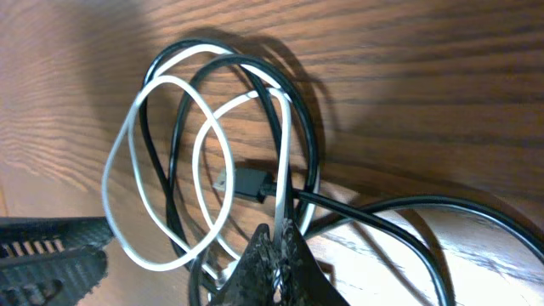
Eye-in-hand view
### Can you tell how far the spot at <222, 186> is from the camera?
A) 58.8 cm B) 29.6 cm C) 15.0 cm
C

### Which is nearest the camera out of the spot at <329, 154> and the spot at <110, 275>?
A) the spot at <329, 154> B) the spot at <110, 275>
A

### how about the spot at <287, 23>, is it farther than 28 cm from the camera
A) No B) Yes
A

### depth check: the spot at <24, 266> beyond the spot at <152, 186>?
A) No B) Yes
A

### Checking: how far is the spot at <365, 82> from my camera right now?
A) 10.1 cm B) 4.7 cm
A

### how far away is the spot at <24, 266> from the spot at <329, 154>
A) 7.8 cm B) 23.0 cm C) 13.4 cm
C

